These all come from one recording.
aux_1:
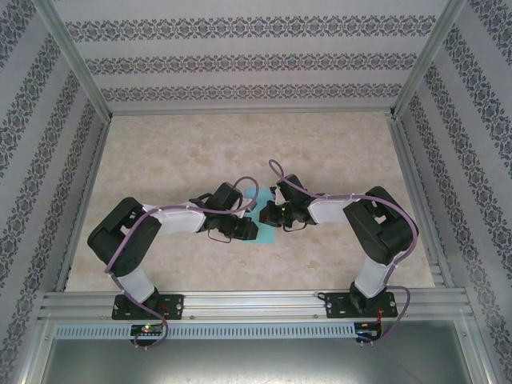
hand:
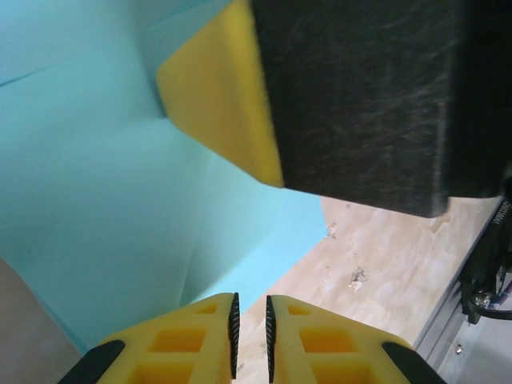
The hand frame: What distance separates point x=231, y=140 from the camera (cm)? ~6.6 centimetres
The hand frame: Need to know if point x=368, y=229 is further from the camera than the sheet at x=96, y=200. yes
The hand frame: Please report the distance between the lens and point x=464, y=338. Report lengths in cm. ~31.0 centimetres
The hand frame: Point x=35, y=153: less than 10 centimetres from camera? yes
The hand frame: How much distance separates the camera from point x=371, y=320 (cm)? ~18.3 centimetres
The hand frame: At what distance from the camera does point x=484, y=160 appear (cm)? ~5.8 centimetres
